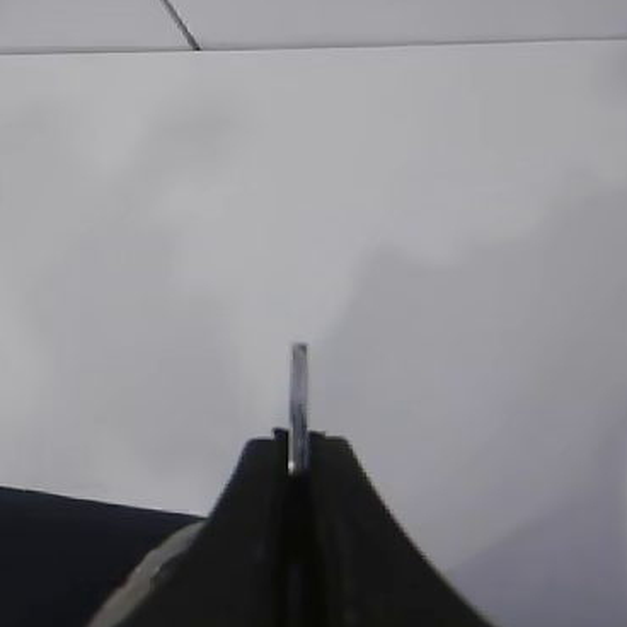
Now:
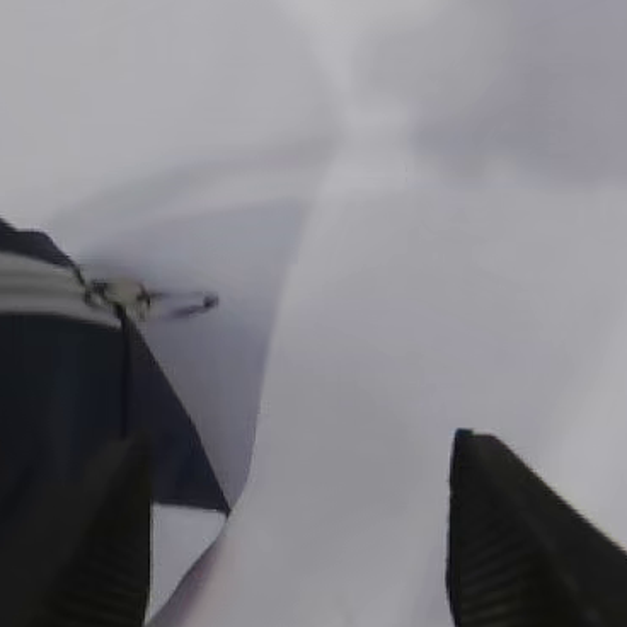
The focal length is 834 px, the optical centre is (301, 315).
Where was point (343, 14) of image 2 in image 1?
[558, 301]
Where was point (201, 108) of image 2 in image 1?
[433, 411]
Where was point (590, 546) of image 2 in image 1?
on the gripper
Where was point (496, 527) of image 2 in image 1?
on the gripper
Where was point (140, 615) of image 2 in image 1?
on the gripper
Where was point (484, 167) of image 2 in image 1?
out of view
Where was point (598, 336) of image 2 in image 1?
out of view
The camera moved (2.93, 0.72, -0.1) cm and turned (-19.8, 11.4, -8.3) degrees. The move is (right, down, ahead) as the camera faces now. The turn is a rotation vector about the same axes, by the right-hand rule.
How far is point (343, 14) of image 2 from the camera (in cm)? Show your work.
Same point in image 1: (558, 301)
Lens distortion: small
Corrected for the turn = (558, 301) rotated by (19.8, -11.4, 8.3) degrees = (414, 33)
Disparity in x = 414 - 343 = 71 px
Pixels from centre = 414 - 301 = 113 px
Depth = (focal length * move right - pixels from centre * move ahead) / disparity = (834 * 2.93 - 113 * (-0.1)) / 71 = (2443.62 - (-11.3)) / 71 = 2454.92 / 71 = 34.6 cm
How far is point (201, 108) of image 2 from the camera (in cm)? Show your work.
Same point in image 1: (433, 411)
Lens distortion: small
Corrected for the turn = (433, 411) rotated by (19.8, -11.4, 8.3) degrees = (272, 126)
Disparity in x = 272 - 201 = 71 px
Pixels from centre = 272 - 301 = -29 px
Depth = (focal length * move right - pixels from centre * move ahead) / disparity = (834 * 2.93 - (-29) * (-0.1)) / 71 = (2443.62 - 2.9) / 71 = 2440.72 / 71 = 34.4 cm
